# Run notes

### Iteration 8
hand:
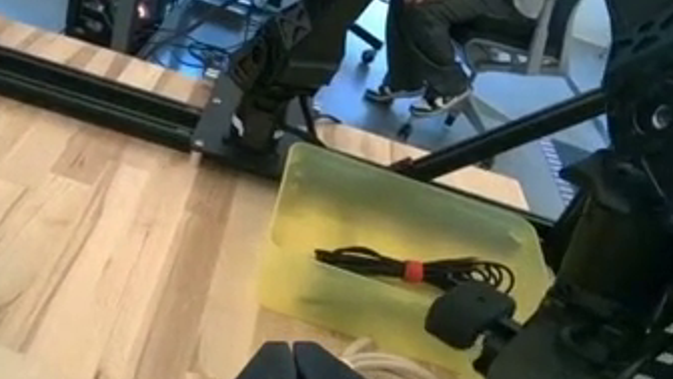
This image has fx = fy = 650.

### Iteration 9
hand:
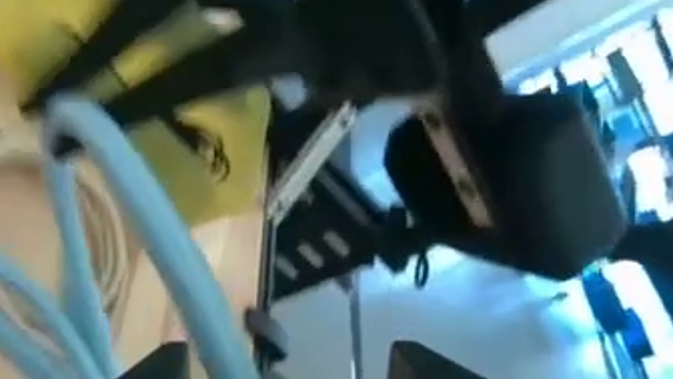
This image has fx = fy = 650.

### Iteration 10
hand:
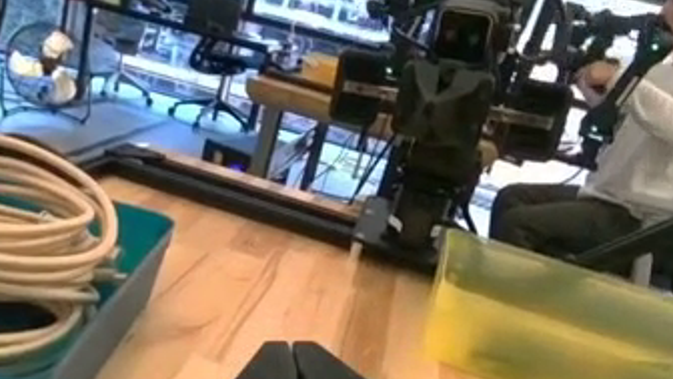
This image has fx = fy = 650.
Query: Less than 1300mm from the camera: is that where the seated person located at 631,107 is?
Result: No
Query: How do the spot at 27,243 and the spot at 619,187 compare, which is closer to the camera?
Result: spot at 27,243
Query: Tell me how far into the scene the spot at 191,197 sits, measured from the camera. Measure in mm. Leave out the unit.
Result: 764
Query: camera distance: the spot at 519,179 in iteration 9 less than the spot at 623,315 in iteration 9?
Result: Yes
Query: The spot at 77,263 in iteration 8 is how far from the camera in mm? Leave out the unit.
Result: 501
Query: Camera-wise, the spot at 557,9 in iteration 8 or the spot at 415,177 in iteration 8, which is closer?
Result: spot at 415,177 in iteration 8
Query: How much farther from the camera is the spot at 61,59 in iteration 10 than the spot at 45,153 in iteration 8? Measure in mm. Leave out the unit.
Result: 3948
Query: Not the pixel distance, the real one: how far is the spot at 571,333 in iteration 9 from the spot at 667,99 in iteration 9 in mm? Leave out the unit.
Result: 1891
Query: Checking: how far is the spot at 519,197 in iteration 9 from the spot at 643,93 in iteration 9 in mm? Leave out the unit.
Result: 5307
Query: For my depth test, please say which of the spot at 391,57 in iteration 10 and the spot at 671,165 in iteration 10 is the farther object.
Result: spot at 671,165 in iteration 10
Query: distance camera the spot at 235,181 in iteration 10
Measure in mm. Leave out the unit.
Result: 831
